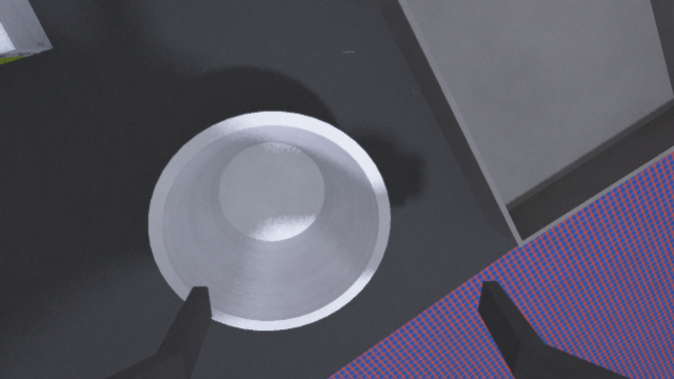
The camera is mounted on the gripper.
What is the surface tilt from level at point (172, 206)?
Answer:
~71°.
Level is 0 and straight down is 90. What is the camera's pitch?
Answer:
~68°.
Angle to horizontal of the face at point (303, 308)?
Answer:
~70°.
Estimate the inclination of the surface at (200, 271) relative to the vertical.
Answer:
~20°.
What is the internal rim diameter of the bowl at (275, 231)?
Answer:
~0.081 m.
